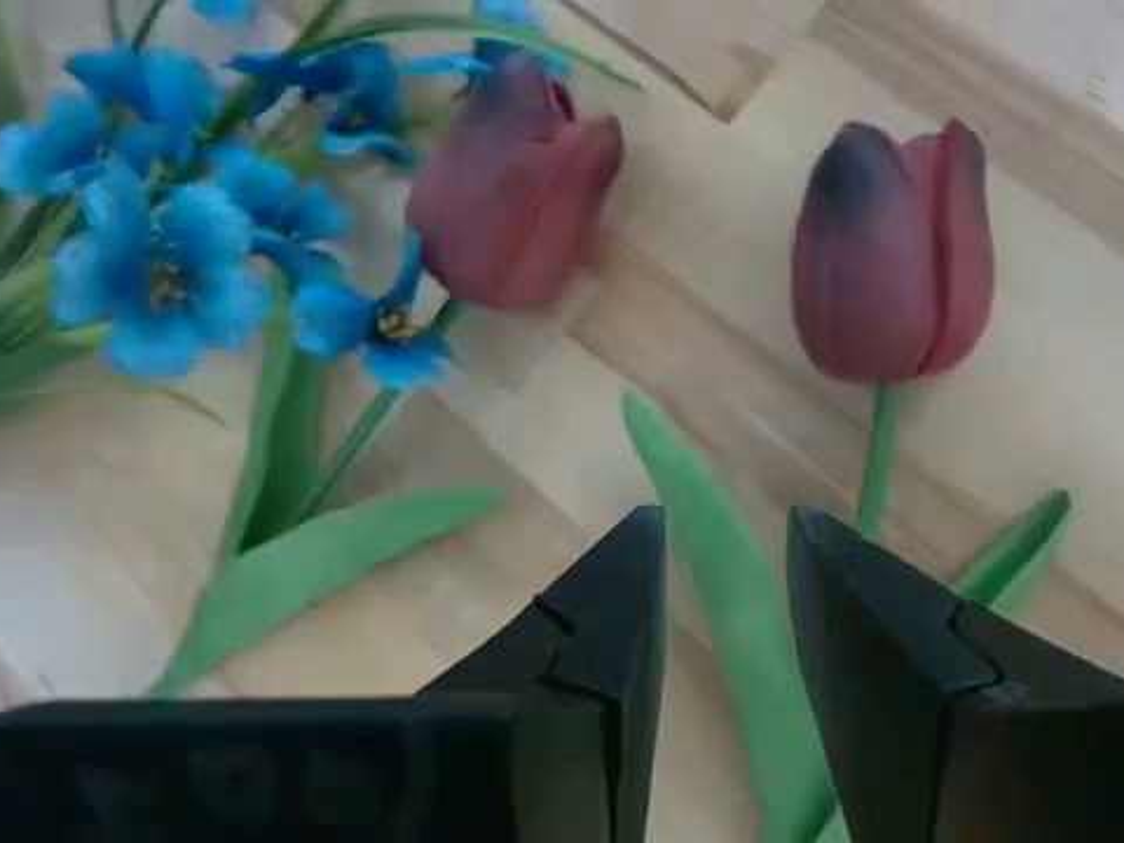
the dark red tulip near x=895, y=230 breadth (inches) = 1.3
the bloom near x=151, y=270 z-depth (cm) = 12.9
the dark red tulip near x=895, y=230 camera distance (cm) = 12.5
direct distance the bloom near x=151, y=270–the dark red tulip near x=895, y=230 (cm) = 12.6
